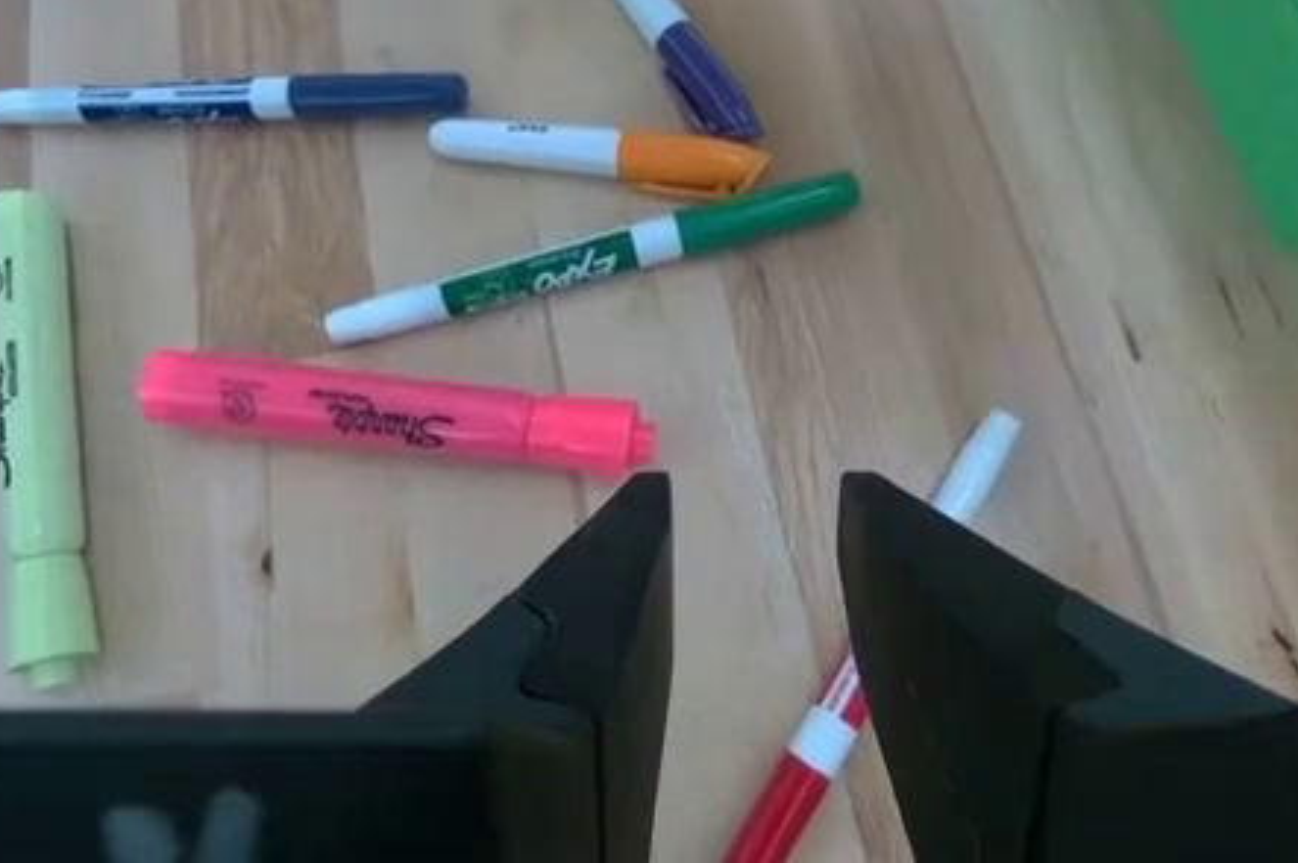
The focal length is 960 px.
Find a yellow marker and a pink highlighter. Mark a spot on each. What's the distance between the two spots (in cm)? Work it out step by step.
Yellow marker: at (24, 233), depth ≈ 23.7 cm
Pink highlighter: at (227, 394), depth ≈ 22.2 cm
Difference in the image plane ≈ 7.1 cm
Depth difference = 23.7 - 22.2 = 1.5 cm
Distance = √(difference in the image plane² + depth difference²) = √(7.1² + 1.5²) = 7.3 cm
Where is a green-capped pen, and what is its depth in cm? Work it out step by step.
Pixel: (735, 221)
Edges: (328, 326), (857, 190)
Apparent size = √((857 - 328)² + (326 - 190)²) = 546 px
Real size ≈ 13.5 cm
Depth = focal length · real size / apparent size = 960 · 13.5 / 546 = 23.7 cm
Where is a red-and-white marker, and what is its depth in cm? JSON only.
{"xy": [820, 747], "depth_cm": 19.8}
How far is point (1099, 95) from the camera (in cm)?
25.2
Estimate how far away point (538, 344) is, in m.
0.24
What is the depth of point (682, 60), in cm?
25.0
